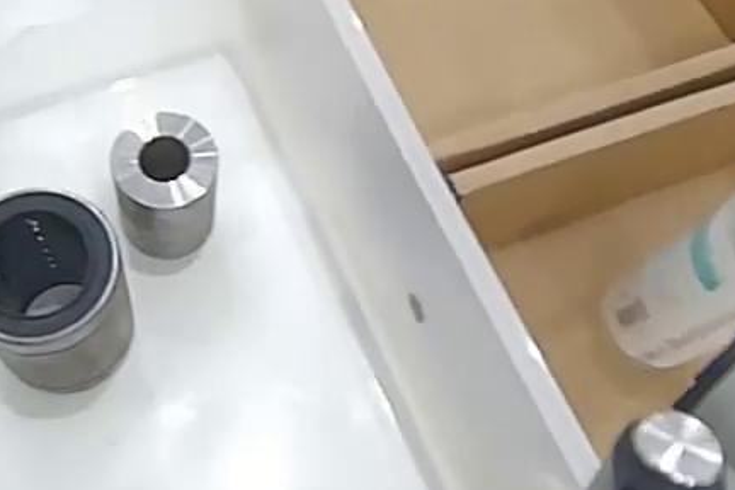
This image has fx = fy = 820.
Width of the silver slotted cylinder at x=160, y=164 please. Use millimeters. ~35 mm.
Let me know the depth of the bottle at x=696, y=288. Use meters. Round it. ~0.26 m.
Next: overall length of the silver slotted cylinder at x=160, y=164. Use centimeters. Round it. ~6 cm.
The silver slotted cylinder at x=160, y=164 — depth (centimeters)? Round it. ~30 cm.
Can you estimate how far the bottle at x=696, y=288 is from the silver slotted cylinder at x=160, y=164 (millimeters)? ~187 mm.
